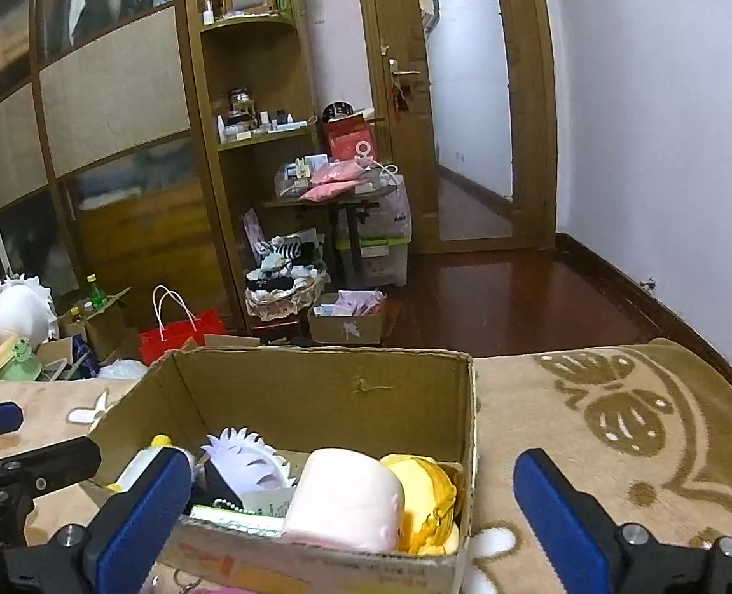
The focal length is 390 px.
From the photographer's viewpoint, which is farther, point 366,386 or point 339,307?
point 339,307

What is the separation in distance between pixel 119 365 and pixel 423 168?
4.986 ft

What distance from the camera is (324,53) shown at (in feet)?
5.036

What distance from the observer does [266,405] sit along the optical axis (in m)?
0.300

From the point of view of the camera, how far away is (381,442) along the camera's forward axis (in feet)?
0.958

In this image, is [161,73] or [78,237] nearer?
[161,73]

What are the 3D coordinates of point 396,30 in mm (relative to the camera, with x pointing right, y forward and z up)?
(149, 1512, 1246)

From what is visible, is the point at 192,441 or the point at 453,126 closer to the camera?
the point at 192,441

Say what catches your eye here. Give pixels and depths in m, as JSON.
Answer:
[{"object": "purple spiky toy", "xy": [243, 459], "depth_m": 0.249}, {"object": "tan blanket", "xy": [641, 459], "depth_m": 0.250}, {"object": "cardboard box", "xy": [329, 579], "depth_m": 0.151}, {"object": "pale pink squishy block", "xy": [348, 506], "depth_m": 0.150}, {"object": "yellow plush", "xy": [428, 503], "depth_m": 0.192}, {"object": "door", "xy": [456, 84], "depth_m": 1.666}]

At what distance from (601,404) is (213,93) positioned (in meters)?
1.333

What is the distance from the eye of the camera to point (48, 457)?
0.107 meters

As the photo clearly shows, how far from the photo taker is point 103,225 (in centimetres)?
131.3

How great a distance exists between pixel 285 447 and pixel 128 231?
1.392 m

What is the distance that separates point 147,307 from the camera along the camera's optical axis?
4.719 feet

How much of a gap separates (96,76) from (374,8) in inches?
47.44

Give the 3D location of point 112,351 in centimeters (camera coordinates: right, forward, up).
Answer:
(-82.5, 108.3, -15.9)

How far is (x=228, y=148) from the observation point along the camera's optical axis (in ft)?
3.773

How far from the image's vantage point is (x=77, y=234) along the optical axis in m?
1.284
